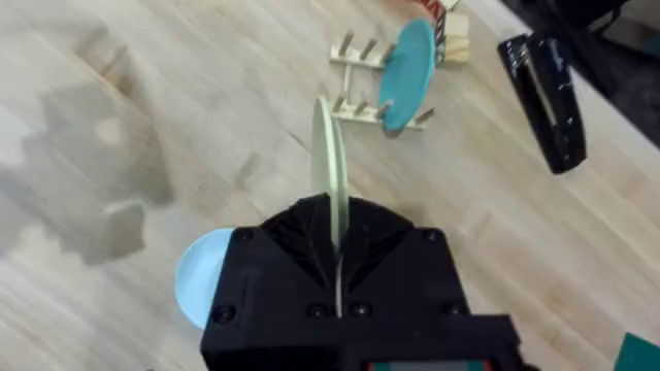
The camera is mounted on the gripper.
### Any idea how far the spot at column 434, row 129 is from the rack at column 363, row 103?
0.113 meters

### What's the z-distance of the rack at column 363, row 103 from the camera?
0.411 meters

### How far does the spot at column 602, row 36 lie from the point of view of this shot?
1.481 meters

### Tell me the distance between the camera and the spot at column 220, row 23.
0.443 meters

### How far does the camera sit from the spot at column 74, row 29?
0.420 meters

### What's the depth to the spot at column 54, row 138?
0.409 meters

### Guess how far the spot at column 434, row 129 is from the lens.
0.472 meters

### What is the depth value of the spot at column 7, row 71?
0.407 meters

